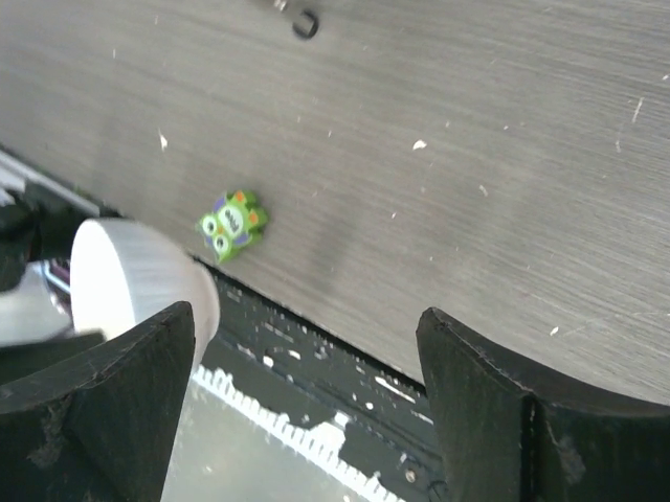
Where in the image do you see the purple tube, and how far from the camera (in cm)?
I don't see any purple tube in this image.
How far back from the lens is pixel 479,144?
Along the camera's viewing axis, pixel 479,144 is 36.7 cm out.
Compare the depth of the table at 309,310 and pixel 518,58. Which is farther?
Between the table at 309,310 and pixel 518,58, the greater distance from the camera belongs to the table at 309,310.
